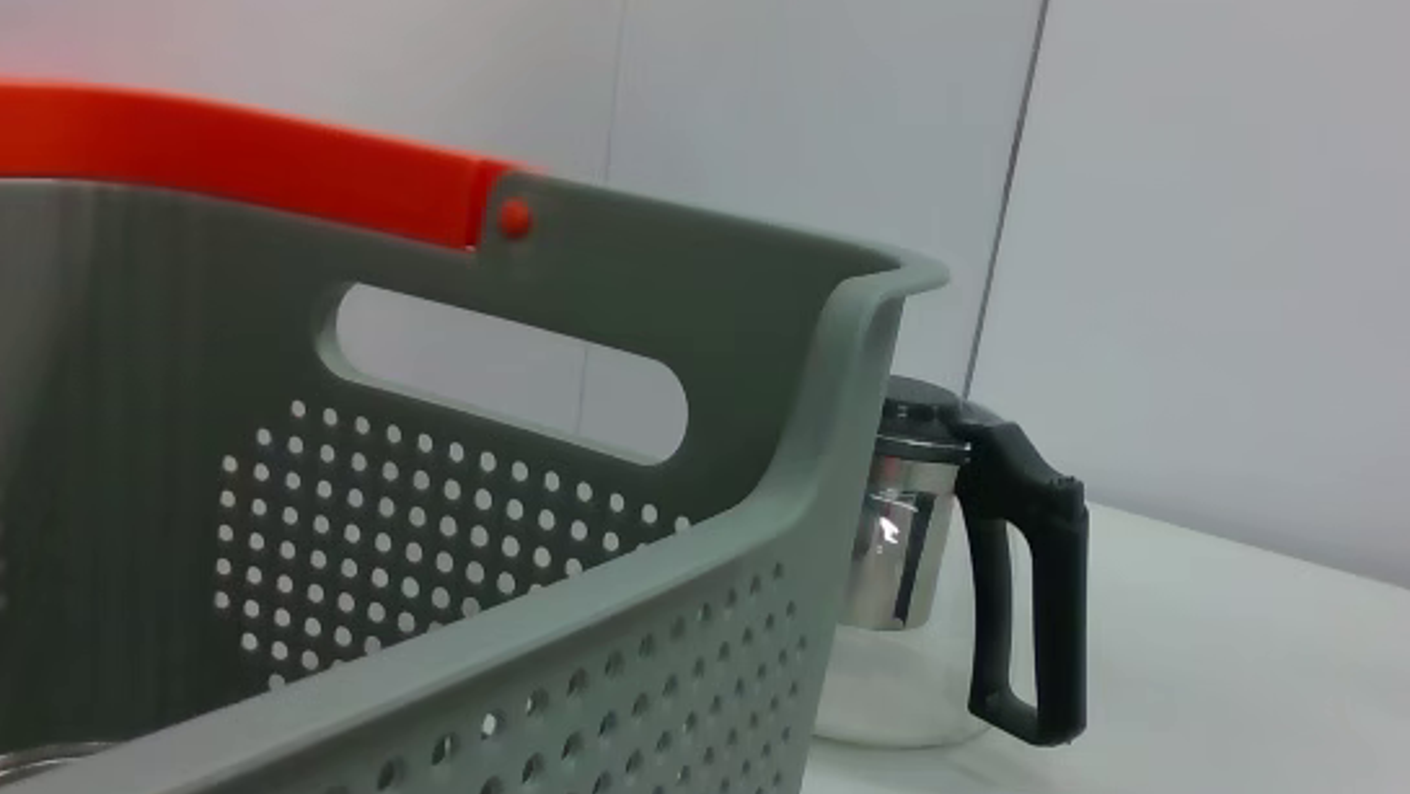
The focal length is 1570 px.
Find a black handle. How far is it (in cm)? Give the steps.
Location: (1007, 487)
Opposite edges: (1018, 427), (1037, 742)
Size in the image = √((1037 - 1018)² + (742 - 427)²) = 316 px
Real size ≈ 10.7 cm
Distance from the camera = focal length · real size / size in the image = 1570 · 10.7 / 316 = 53.2 cm
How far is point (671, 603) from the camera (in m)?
0.25
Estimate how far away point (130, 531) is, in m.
0.44
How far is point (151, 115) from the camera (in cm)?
41.4
